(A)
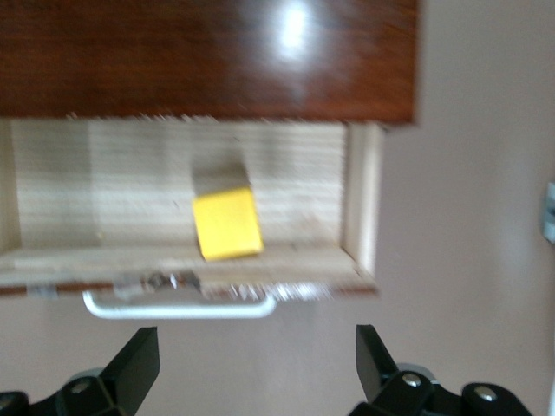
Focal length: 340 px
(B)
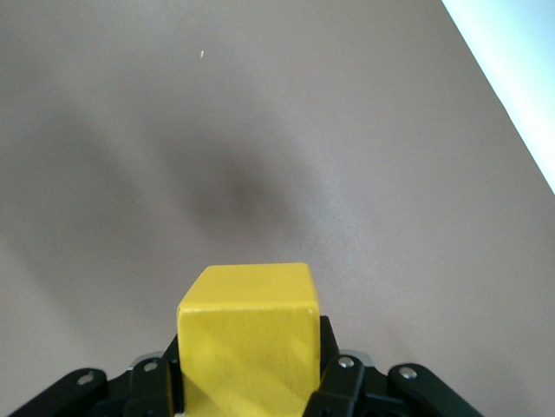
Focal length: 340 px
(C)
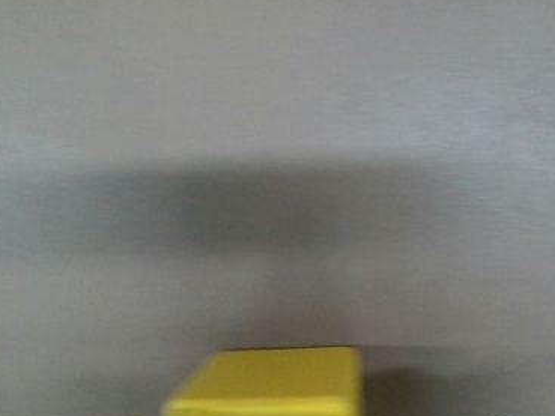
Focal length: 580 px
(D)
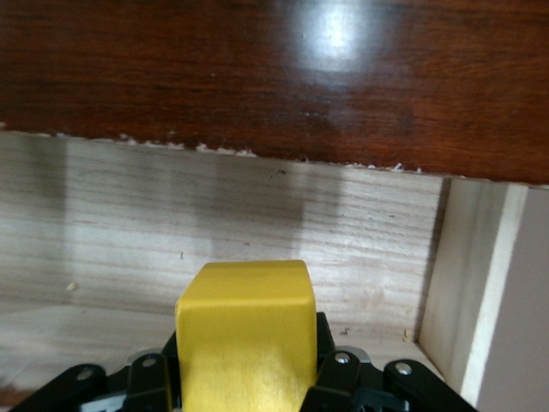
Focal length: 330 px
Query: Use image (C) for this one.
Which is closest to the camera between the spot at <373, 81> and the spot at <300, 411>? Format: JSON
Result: {"value": "spot at <300, 411>"}
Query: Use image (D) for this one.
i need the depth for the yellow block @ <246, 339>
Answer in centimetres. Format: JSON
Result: {"value_cm": 11.9}
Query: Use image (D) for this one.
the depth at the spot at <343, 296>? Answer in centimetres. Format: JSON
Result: {"value_cm": 21.2}
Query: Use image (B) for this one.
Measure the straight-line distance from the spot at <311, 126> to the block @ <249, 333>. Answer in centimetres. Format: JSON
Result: {"value_cm": 23.8}
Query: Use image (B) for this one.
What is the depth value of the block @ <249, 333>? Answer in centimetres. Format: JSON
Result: {"value_cm": 11.6}
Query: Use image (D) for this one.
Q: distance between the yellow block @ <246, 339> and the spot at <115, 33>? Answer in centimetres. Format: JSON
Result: {"value_cm": 11.5}
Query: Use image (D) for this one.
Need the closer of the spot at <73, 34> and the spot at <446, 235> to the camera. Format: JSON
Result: {"value": "spot at <73, 34>"}
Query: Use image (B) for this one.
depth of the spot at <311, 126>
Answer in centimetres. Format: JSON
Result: {"value_cm": 31.6}
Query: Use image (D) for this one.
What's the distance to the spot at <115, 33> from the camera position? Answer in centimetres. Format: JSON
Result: {"value_cm": 11.1}
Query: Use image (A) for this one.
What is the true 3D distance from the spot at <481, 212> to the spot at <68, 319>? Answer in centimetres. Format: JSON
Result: {"value_cm": 57.3}
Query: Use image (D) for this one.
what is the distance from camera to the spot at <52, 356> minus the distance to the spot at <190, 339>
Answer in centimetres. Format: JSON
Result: {"value_cm": 5.1}
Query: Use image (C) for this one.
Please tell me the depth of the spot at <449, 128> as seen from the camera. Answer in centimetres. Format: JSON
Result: {"value_cm": 18.8}
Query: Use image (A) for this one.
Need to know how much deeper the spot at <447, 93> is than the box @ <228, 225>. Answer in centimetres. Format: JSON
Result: {"value_cm": 16.5}
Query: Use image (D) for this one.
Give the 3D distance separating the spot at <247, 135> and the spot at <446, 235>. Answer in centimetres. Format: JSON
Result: {"value_cm": 14.2}
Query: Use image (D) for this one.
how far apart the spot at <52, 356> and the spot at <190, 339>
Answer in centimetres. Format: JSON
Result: {"value_cm": 10.3}
